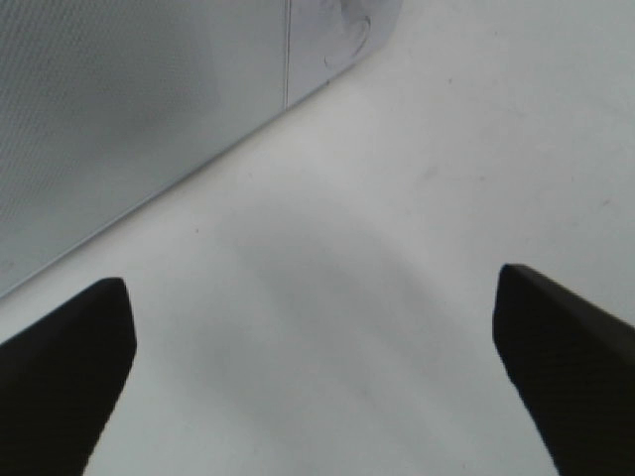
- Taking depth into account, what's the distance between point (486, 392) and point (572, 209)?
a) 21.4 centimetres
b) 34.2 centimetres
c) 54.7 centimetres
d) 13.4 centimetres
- d) 13.4 centimetres
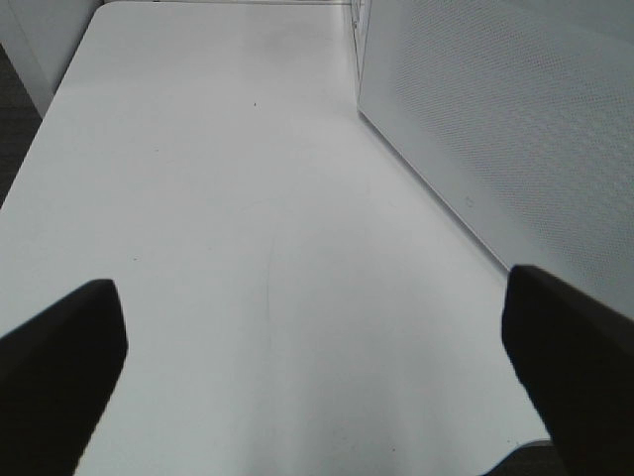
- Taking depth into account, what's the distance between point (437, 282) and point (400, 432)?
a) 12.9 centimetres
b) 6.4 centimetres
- a) 12.9 centimetres
